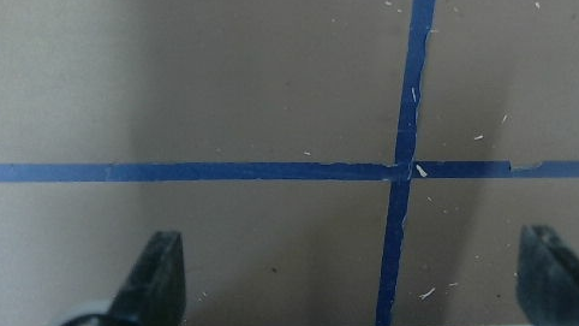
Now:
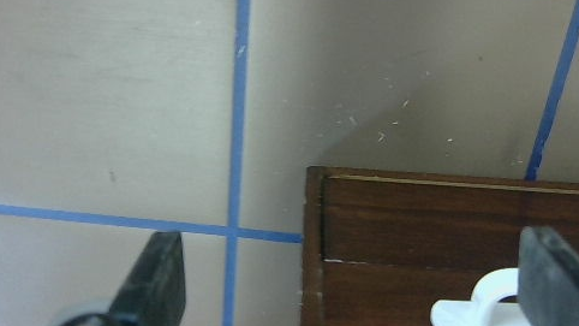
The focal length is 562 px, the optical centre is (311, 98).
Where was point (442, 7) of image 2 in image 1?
[205, 215]
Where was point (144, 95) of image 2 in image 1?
out of view
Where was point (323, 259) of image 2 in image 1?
out of view
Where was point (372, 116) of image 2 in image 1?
out of view
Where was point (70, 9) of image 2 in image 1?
out of view
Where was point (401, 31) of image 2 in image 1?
hidden
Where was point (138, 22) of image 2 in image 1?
out of view
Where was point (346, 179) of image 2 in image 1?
out of view
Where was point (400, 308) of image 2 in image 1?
out of view
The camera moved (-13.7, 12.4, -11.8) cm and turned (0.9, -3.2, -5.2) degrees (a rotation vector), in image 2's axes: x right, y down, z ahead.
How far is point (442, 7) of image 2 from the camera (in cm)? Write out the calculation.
In image 1: (205, 215)
Lens distortion: small
Corrected for the turn = (205, 215) rotated by (-0.9, 3.2, 5.2) degrees = (226, 214)
Parallax in x = 226 − 442 = -216 px
Pixels from centre = 226 − 311 = -85 px
Depth = (focal length × move right − pixels from centre × move ahead) ÷ parallax = (562 × (-13.7) − (-85) × (-11.8)) ÷ (-216) = (-7699.4 − 1003) ÷ (-216) = -8702.4 ÷ (-216) = 40.3 cm
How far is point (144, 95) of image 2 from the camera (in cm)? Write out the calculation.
In image 1: out of view, so can't triangulate
Estimated depth ≈ 43.4 cm
